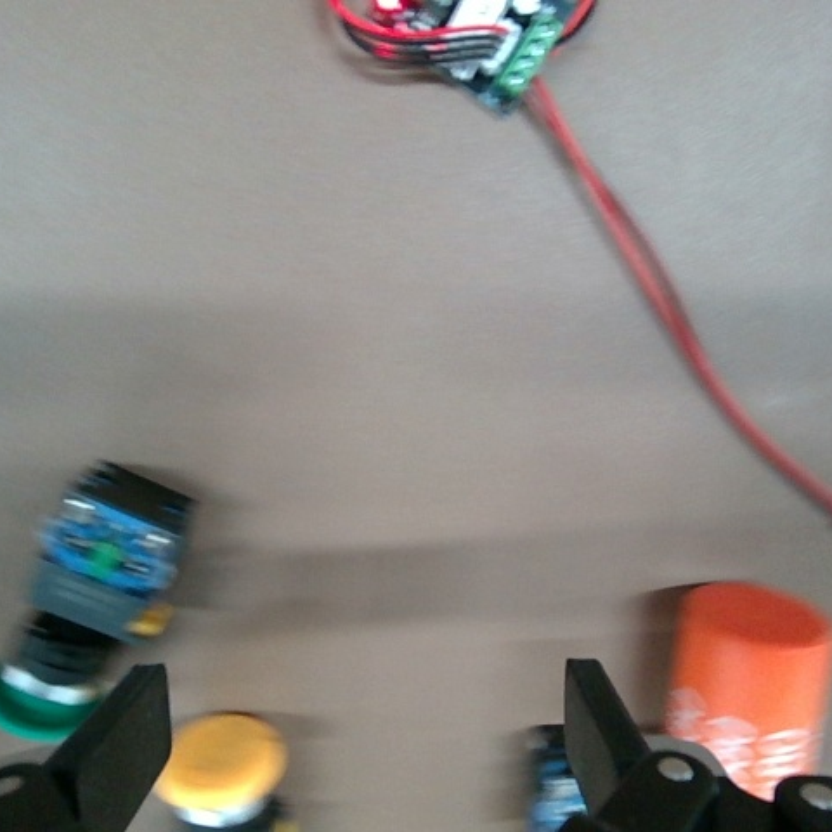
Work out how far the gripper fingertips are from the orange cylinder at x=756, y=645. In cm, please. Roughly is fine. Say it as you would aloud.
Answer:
thirteen centimetres
